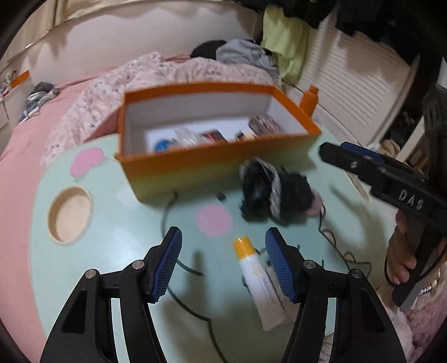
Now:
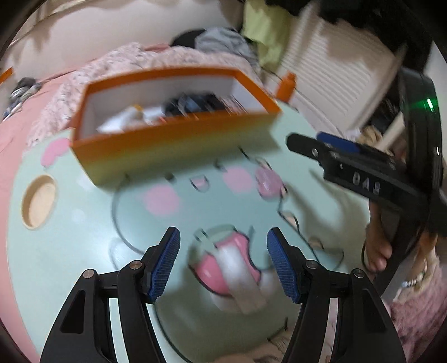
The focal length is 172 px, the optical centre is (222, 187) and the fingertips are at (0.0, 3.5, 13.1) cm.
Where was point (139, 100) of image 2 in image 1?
[173, 114]
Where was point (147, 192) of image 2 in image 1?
[198, 211]
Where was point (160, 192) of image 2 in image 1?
[212, 211]
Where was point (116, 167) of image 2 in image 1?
[164, 183]
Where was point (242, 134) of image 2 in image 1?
[284, 155]
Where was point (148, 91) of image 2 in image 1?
[182, 105]
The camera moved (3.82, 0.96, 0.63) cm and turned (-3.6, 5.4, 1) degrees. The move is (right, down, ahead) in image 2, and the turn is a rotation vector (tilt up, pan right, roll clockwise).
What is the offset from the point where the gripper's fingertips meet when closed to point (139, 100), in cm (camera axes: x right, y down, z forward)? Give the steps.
Match in image 1: (173, 114)
Lens distortion: too large to triangulate
Depth by eye: about 21.9 cm
Right of the camera: about -12.8 cm
Down from the camera: about -13.3 cm
Offset = (right, down, depth) - fingertips = (-12.8, -13.3, 21.9) - (0.0, 3.5, 13.1) = (-12.8, -16.8, 8.8) cm
Between the fingers? no
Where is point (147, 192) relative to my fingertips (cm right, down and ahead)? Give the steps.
Match in image 1: (198, 211)
Lens distortion: too large to triangulate
Depth by eye: about 17.2 cm
Right of the camera: about -8.1 cm
Down from the camera: about 0.6 cm
Offset = (right, down, depth) - fingertips = (-8.1, 0.6, 17.2) - (0.0, 3.5, 13.1) = (-8.1, -2.9, 4.1) cm
Between the fingers? no
